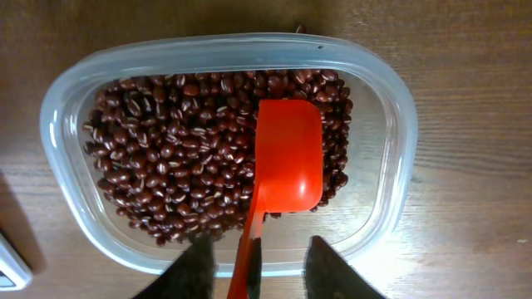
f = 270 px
### Hey, is the white scale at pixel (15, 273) within 15 cm of your fingertips right now?
No

### From the tips of the fingers, how far forward along the approach axis is the bright orange-red plastic scoop? Measure in cm. Digits only.
3.4

### Would the gripper have to move left or right to meet the bright orange-red plastic scoop?
right

